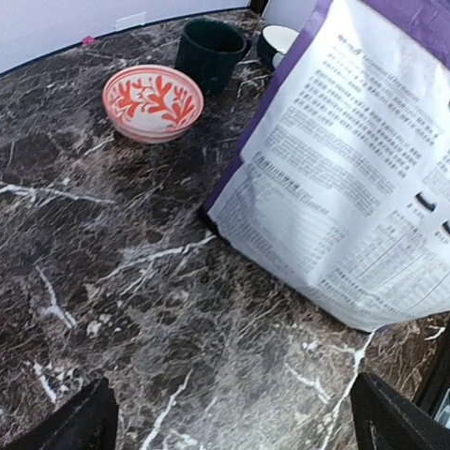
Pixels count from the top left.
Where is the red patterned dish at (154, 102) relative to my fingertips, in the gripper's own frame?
9.8cm left, then 7.6cm up, then 34.7cm forward.
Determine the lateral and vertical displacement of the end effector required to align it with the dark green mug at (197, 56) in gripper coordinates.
4.4cm left, then 13.4cm up.
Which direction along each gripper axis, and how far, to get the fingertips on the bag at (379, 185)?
9.1cm right, then 3.5cm up, then 11.8cm forward.
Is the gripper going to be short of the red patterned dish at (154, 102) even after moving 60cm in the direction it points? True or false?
False.
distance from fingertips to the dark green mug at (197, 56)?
39.1cm.
